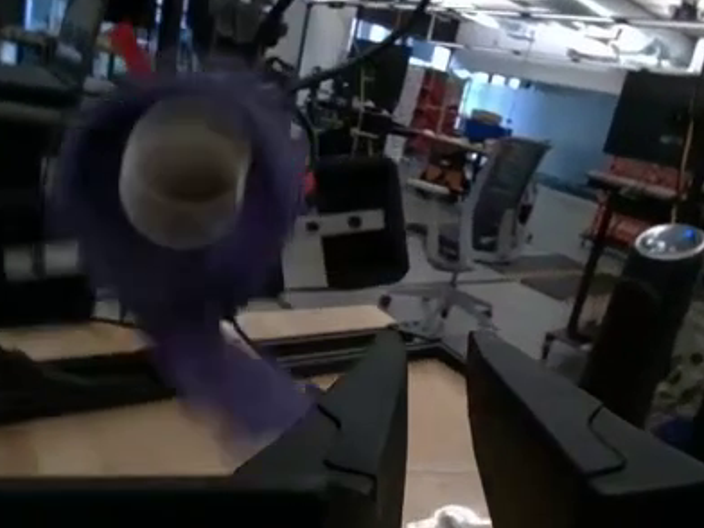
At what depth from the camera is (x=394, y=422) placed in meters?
0.071

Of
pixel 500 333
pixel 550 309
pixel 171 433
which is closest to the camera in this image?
pixel 171 433

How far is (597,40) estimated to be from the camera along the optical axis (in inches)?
195.72

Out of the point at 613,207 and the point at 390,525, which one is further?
the point at 613,207

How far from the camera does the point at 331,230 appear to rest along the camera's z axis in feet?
0.915

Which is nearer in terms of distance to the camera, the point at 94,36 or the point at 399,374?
the point at 399,374

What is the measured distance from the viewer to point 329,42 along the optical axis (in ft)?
17.539

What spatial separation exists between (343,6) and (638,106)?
10.916ft

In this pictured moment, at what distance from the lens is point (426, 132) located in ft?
17.086

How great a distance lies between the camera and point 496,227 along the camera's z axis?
3.074 meters

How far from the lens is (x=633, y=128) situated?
278.0 centimetres

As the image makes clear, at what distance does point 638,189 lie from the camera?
2732 millimetres

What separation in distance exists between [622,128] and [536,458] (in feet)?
10.453

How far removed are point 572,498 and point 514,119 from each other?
5388 millimetres

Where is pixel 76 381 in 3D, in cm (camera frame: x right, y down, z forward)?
(-26.2, 11.2, 56.8)

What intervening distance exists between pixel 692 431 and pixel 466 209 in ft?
4.783

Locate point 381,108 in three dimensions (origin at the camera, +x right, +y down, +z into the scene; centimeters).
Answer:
(25.1, -129.2, 480.6)

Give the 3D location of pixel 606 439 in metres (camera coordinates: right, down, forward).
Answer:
(0.029, 0.020, 0.064)

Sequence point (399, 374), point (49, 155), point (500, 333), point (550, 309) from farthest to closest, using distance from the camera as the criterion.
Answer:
point (550, 309) > point (500, 333) > point (49, 155) > point (399, 374)

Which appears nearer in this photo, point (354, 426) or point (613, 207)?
point (354, 426)

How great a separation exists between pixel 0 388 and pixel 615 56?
5493mm

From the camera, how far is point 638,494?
0.158ft

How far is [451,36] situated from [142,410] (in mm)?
5415
